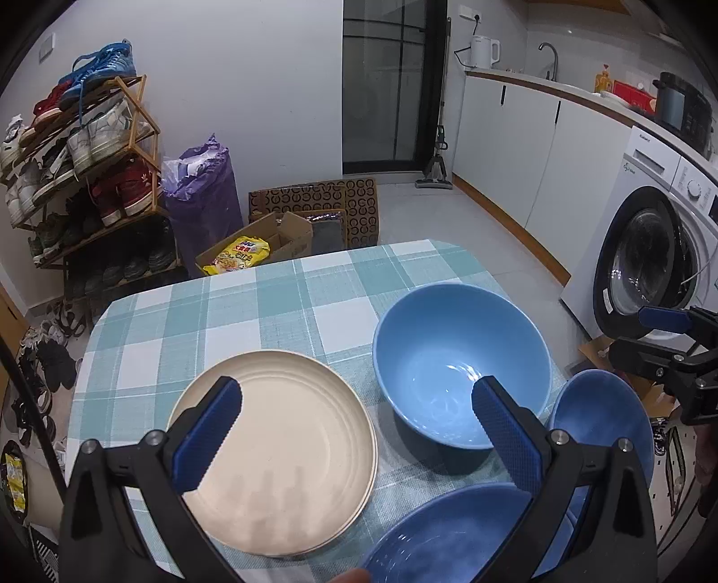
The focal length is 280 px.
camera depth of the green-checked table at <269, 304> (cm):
36
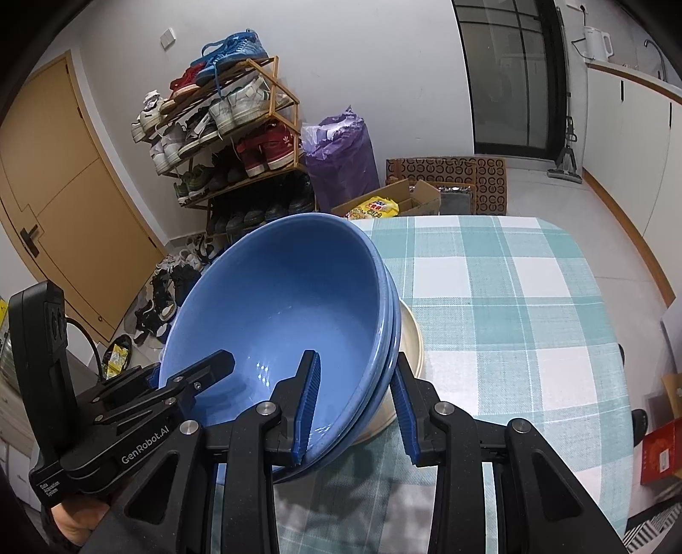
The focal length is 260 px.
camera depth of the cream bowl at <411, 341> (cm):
25
